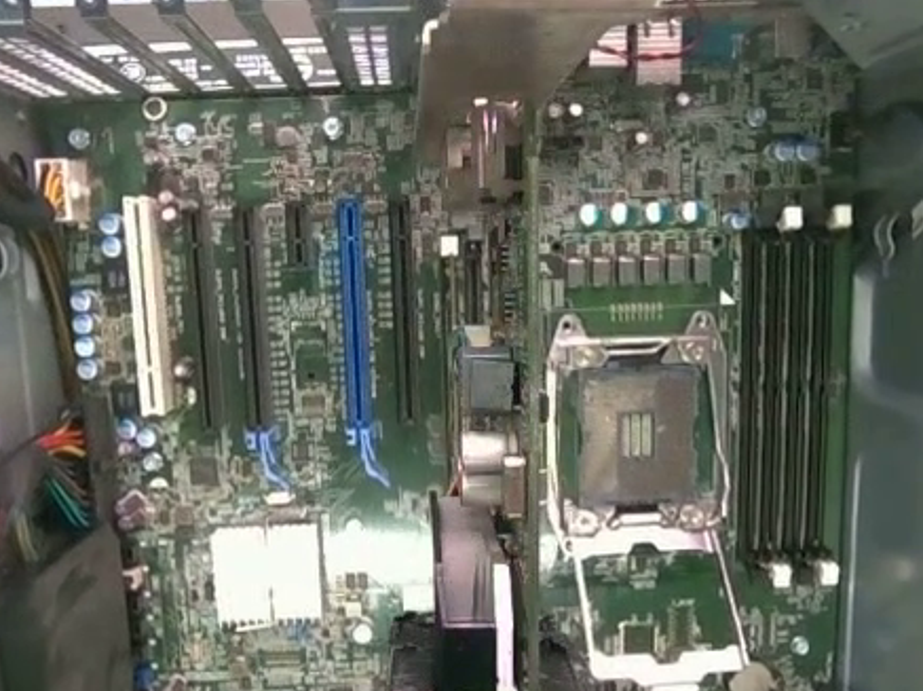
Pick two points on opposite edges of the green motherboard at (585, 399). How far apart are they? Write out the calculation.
Real size ≈ 30.3 cm
Endpoints: (119, 450), (844, 371)
Size in pixels = √((844 - 119)² + (450 - 371)²) = 729 px
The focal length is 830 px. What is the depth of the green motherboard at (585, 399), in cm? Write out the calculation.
Distance from the camera = focal length · real size / size in pixels = 830 · 30.3 / 729 = 34.5 cm
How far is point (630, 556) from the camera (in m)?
0.36
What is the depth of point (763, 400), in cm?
34.9
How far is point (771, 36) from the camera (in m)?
0.32
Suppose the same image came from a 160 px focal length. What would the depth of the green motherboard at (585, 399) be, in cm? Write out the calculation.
Distance from the camera = focal length · real size / size in pixels = 160 · 30.3 / 729 = 6.7 cm
